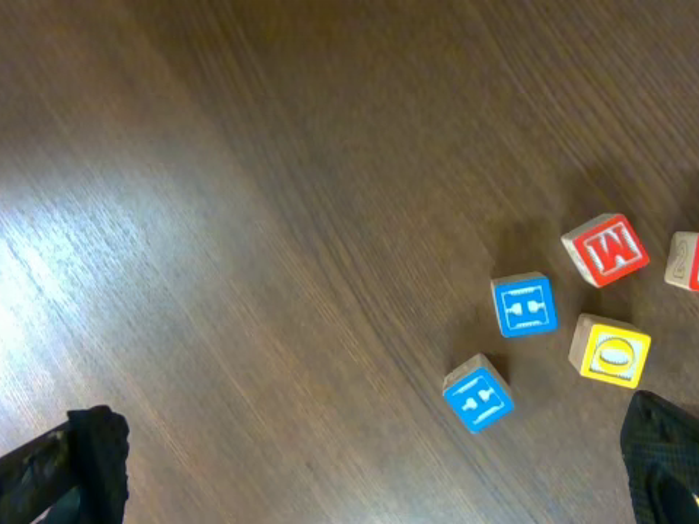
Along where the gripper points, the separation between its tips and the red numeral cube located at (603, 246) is 6.3 inches.
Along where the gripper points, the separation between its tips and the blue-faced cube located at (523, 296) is 6.2 inches.
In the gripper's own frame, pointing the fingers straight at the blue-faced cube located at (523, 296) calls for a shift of 3.6 inches right and 2.4 inches down.
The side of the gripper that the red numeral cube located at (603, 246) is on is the right.
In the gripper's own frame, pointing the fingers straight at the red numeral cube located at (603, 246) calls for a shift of 5.1 inches right and 1.2 inches down.
